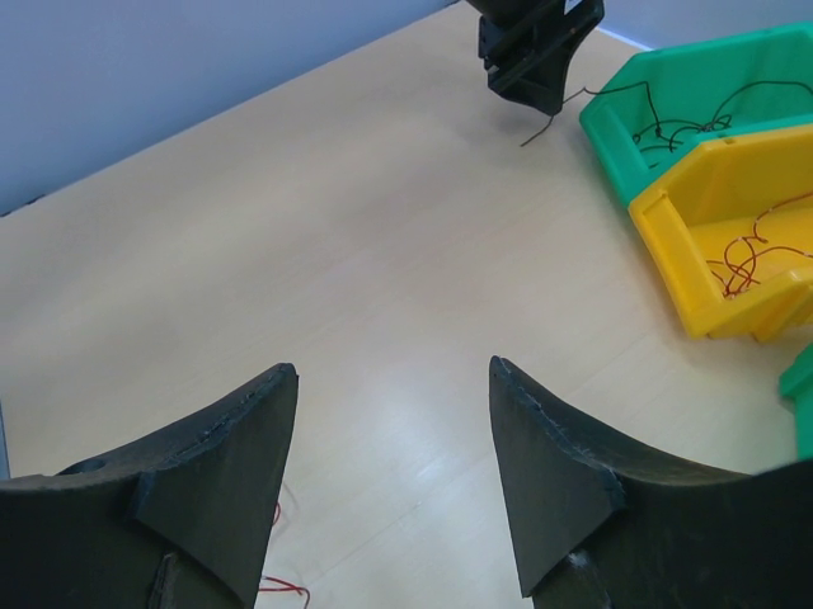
In order to align with the yellow bin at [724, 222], should the arm translate left or right?
Answer: right
How far forward along the gripper's axis does the yellow bin sit relative to the gripper's fingertips?
Answer: approximately 0.218m
